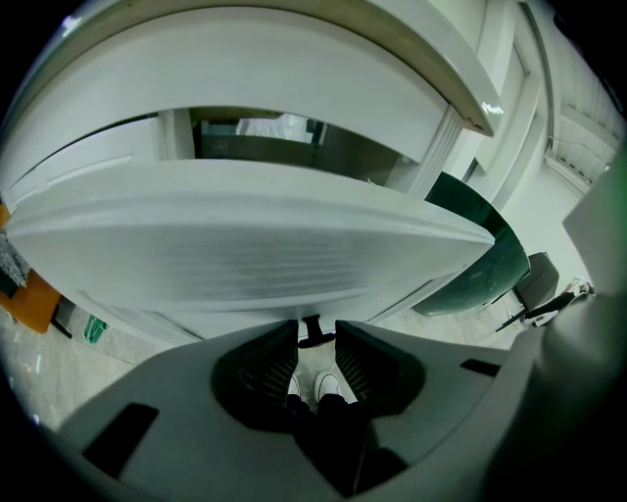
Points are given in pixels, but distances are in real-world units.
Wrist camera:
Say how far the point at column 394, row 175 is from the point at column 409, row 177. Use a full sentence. distance from the point at column 394, row 175 to the point at column 409, row 177 is roughly 0.028 m
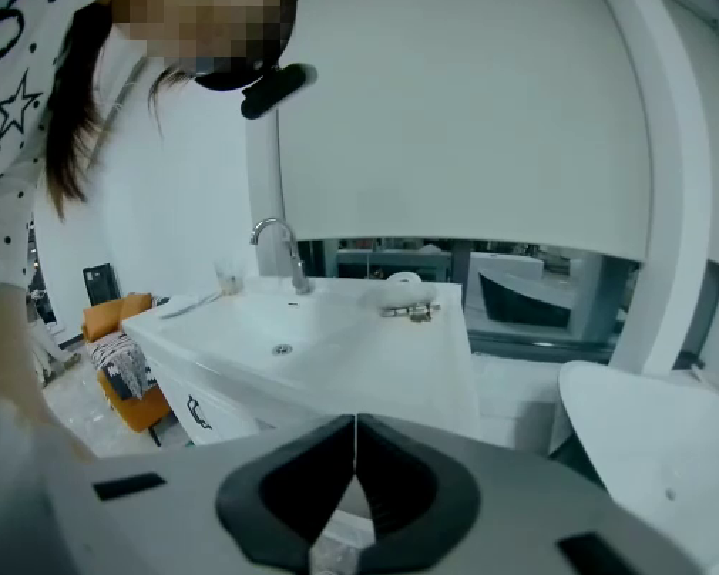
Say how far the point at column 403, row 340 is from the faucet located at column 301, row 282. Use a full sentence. distance from the point at column 403, row 340 to the faucet located at column 301, row 282 is roughly 0.395 m
